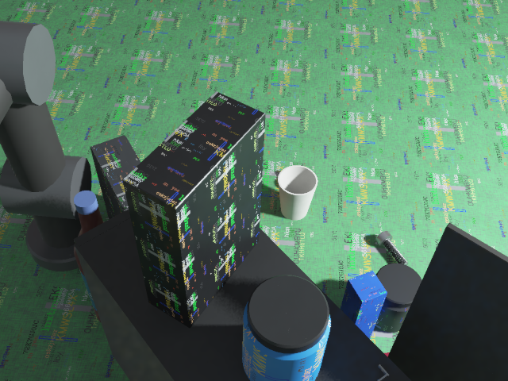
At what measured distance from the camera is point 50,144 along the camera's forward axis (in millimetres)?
915

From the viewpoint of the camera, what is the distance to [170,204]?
1.704 ft

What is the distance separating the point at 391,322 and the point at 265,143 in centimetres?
50.1

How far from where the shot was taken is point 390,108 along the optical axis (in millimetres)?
1414

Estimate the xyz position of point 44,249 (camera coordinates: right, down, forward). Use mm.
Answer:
(-381, 107, 1091)

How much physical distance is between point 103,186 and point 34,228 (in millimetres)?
173

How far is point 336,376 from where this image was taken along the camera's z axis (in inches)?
25.69

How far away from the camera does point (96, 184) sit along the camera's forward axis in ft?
4.068

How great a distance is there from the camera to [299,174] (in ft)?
3.856

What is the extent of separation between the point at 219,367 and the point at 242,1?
1260 mm

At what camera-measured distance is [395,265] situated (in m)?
1.013

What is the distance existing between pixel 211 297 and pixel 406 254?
560mm

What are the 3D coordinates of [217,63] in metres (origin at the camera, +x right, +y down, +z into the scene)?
(-0.092, -0.319, 1.507)

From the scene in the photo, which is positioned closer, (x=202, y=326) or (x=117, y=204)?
(x=202, y=326)

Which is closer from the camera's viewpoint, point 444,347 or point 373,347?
point 373,347

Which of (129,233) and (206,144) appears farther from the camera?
(129,233)

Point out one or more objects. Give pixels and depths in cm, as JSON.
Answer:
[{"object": "box", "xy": [363, 301], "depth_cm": 87.6}, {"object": "bolt", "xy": [386, 242], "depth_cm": 113.8}]

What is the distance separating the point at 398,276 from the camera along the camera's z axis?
3.278ft
